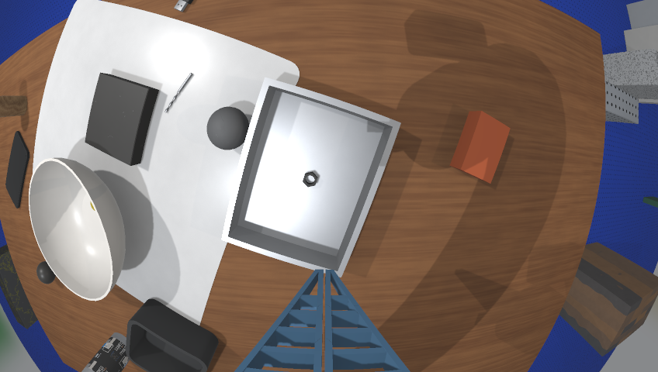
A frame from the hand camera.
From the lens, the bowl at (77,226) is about 26.4 centimetres away.
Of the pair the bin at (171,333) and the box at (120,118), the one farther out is the bin.
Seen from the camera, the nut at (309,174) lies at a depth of 25.5 centimetres.
